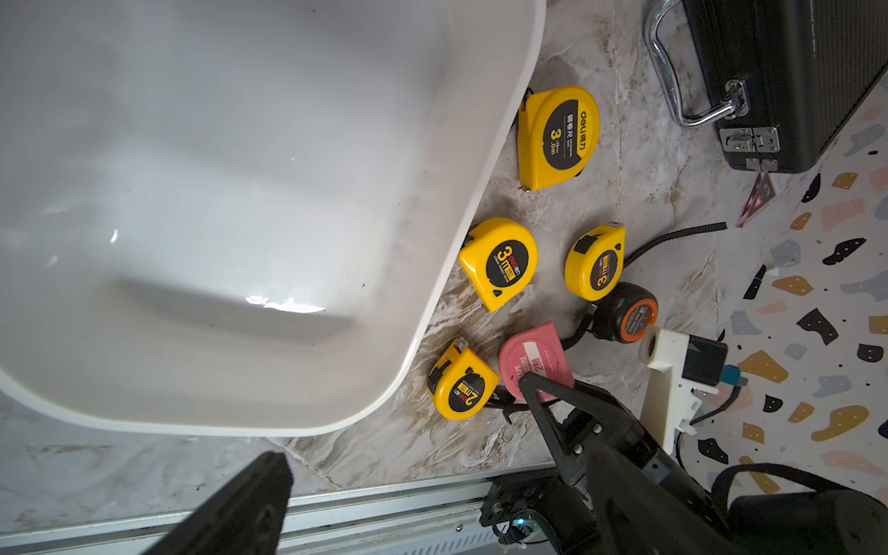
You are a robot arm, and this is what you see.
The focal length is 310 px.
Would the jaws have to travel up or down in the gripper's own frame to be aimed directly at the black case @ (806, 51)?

Up.

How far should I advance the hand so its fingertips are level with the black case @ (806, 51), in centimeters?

19.5 cm.

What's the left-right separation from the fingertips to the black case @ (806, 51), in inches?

Right 9.8 in.

